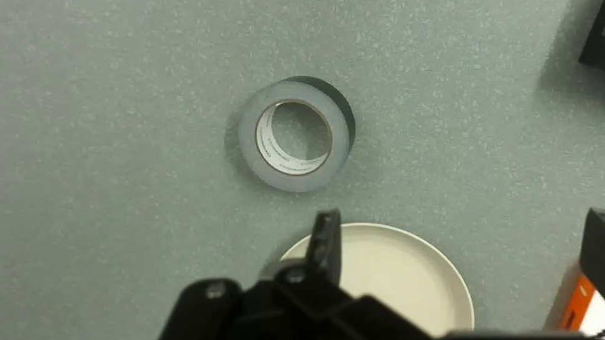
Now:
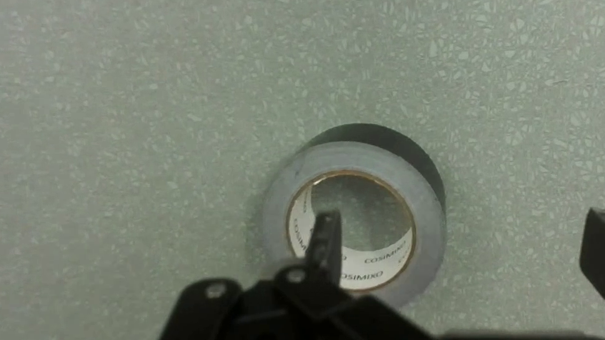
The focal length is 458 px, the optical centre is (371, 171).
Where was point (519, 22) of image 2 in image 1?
[409, 30]
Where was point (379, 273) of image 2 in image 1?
[308, 168]
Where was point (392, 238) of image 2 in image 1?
[320, 153]
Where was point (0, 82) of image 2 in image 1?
[70, 10]
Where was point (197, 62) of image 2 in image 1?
[210, 20]
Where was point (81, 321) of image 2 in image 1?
[95, 187]
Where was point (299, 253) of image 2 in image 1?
[260, 149]
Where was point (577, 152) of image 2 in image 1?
[434, 113]
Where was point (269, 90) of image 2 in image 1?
[255, 46]
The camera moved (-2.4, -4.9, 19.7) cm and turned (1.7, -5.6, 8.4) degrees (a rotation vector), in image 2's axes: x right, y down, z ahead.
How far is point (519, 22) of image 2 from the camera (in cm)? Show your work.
Same point in image 1: (409, 30)
Lens distortion: small
Corrected for the turn = (409, 30) rotated by (-1.7, 5.6, -8.4) degrees = (434, 36)
Parallax in x = 434 - 519 = -85 px
Pixels from centre = 434 - 371 = 63 px
Depth = (focal length × move right - pixels from centre × move ahead) / parallax = (458 × (-2.4) - 63 × 19.7) / (-85) = (-1099.2 - 1241.1) / (-85) = -2340.3 / (-85) = 27.5 cm
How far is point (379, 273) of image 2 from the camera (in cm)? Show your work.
Same point in image 1: (308, 168)
Lens distortion: small
Corrected for the turn = (308, 168) rotated by (-1.7, 5.6, -8.4) degrees = (354, 187)
Parallax in y = 187 - 273 = -86 px
Pixels from centre = 187 - 171 = 16 px
Depth = (focal length × move down - pixels from centre × move ahead) / parallax = (458 × (-4.9) - 16 × 19.7) / (-86) = (-2244.2 - 315.2) / (-86) = -2559.4 / (-86) = 29.8 cm
